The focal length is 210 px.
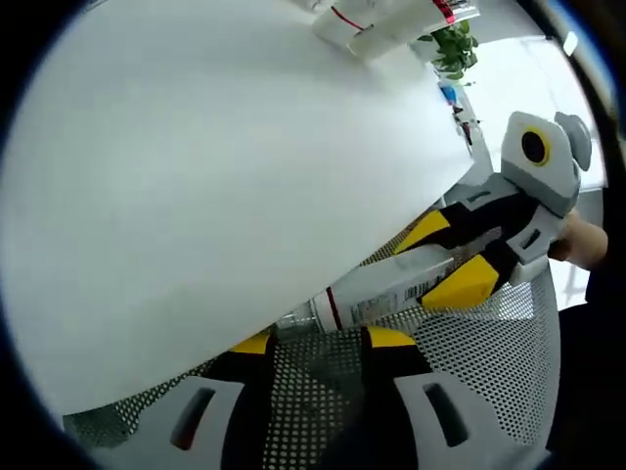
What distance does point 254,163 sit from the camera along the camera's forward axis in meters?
0.090

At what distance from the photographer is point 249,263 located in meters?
0.085

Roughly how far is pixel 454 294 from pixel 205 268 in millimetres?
125

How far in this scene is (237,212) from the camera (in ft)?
0.273

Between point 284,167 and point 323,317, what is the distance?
0.084 m

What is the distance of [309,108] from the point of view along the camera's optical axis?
0.379 feet

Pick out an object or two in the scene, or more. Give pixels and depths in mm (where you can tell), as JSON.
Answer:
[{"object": "bottle", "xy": [383, 288], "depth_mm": 111}, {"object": "perforated mesh", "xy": [489, 362]}]

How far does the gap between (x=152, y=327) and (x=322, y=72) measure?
0.192 meters

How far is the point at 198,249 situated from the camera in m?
0.071

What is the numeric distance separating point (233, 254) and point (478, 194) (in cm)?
18.5

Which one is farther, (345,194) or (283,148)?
(345,194)

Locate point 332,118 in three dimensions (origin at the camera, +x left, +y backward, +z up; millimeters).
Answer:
(-10, -128, 81)

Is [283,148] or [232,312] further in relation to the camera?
[283,148]

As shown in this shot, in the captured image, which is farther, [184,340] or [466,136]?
[466,136]

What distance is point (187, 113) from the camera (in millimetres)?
68

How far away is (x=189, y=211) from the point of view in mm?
70

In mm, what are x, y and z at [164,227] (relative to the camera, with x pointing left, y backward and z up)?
(58, -63, 3)

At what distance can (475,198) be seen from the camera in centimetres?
13.4
